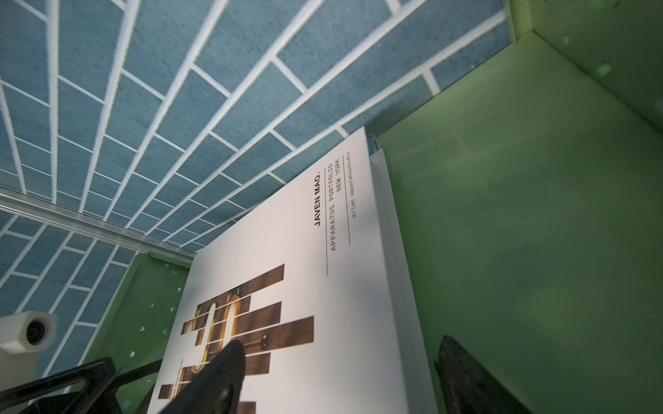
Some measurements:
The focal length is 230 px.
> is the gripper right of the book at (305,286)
yes
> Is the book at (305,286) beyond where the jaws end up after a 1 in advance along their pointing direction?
yes
